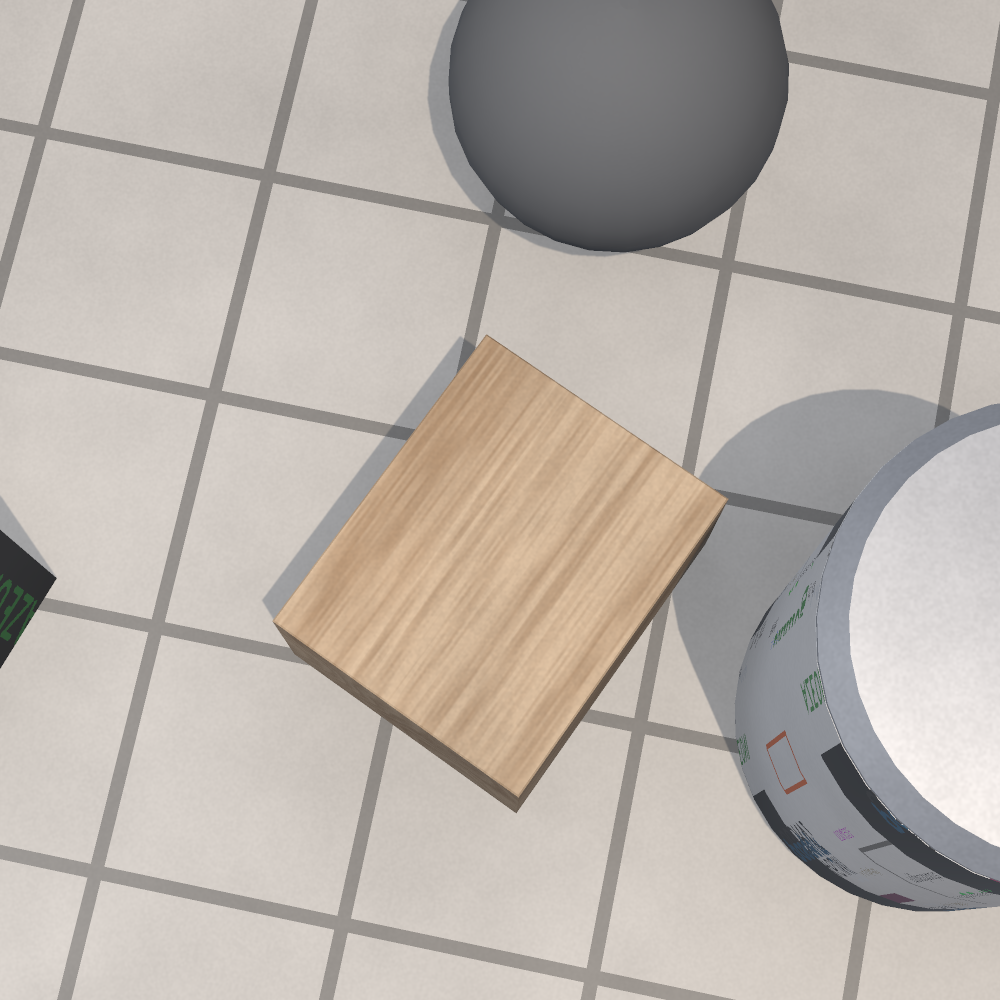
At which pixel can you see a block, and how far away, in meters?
(500, 571), 0.356 meters

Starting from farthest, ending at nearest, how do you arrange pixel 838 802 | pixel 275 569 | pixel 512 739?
pixel 275 569 > pixel 512 739 > pixel 838 802

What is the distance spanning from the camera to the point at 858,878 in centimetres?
35.3

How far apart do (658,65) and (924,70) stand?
3.73 inches

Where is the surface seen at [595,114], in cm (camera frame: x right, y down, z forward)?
(1.7, -7.0, 35.6)

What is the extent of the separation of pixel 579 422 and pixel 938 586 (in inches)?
3.75

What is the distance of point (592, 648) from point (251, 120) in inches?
5.71

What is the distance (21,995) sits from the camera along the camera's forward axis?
1.243 feet

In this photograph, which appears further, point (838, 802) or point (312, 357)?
point (312, 357)

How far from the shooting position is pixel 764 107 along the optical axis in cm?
36.8

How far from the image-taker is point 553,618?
13.95 inches

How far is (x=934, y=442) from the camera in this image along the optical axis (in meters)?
0.292

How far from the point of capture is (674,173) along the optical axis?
0.363m

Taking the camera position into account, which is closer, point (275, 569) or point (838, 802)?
point (838, 802)

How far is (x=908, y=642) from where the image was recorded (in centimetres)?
28.4

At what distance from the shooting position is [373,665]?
0.352 meters

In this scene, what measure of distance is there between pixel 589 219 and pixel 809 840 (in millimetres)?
122

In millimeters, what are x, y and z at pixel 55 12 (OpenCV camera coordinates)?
(-96, -106, 426)
